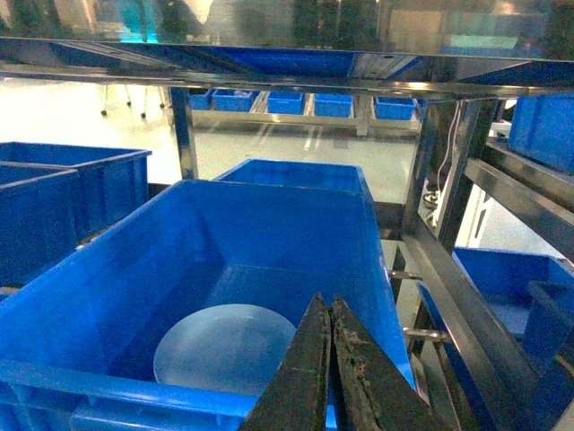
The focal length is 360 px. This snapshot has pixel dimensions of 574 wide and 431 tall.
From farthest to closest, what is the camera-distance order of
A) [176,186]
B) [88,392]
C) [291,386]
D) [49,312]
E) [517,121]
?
[517,121] → [176,186] → [49,312] → [88,392] → [291,386]

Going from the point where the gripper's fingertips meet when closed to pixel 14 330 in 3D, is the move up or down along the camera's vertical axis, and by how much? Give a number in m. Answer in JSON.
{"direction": "down", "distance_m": 0.066}

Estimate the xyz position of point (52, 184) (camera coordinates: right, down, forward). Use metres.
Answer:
(-0.471, -0.078, 0.701)

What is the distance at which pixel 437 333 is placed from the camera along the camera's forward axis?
637 millimetres

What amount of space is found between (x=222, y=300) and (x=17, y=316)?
0.315 metres

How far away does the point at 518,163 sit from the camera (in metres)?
0.773

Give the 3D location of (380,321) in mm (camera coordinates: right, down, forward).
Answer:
(79, 88, 322)

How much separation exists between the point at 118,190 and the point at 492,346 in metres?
0.933

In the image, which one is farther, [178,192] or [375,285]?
[178,192]

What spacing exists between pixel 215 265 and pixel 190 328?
0.189m

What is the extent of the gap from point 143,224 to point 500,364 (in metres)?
0.538

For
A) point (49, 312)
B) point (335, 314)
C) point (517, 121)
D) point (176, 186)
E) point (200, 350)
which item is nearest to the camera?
point (335, 314)

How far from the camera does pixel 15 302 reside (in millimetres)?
303

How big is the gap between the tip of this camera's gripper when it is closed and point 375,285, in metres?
0.288

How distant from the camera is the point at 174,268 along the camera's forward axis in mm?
602

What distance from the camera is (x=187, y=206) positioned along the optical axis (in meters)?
0.633

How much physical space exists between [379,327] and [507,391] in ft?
0.962

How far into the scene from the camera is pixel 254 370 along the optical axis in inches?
17.87

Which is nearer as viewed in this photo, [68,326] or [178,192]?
[68,326]

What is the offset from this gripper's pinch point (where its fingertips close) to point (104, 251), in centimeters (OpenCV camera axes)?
(-22.5, 0.9, 31.0)

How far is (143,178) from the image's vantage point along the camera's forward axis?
109.8cm

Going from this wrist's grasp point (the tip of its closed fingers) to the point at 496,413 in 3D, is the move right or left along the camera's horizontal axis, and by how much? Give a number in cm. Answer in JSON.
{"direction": "right", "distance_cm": 24.8}

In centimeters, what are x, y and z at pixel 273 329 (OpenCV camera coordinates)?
(-2.7, 15.1, 51.6)

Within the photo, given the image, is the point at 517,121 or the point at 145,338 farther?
the point at 517,121

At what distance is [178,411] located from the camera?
0.227m

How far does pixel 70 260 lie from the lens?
366 millimetres

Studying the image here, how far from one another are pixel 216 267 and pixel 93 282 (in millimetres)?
291
